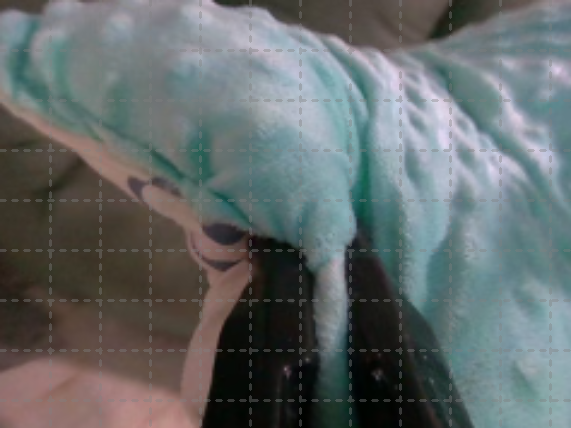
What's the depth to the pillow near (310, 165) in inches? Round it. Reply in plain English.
3 in, roughly.
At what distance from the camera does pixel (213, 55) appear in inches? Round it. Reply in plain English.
About 4 in.
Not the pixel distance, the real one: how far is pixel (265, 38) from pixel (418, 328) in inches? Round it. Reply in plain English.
Roughly 3 in.
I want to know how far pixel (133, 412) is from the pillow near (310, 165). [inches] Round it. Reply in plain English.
Just about 38 in.
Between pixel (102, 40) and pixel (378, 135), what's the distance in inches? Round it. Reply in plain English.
~3 in
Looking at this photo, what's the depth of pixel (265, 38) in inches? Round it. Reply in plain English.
Close to 4 in.
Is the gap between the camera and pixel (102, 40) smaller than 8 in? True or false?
true
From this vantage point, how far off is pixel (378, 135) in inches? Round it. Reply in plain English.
4 in from the camera.
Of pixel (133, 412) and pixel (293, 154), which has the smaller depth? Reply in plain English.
Pixel (293, 154) is the nearer one.
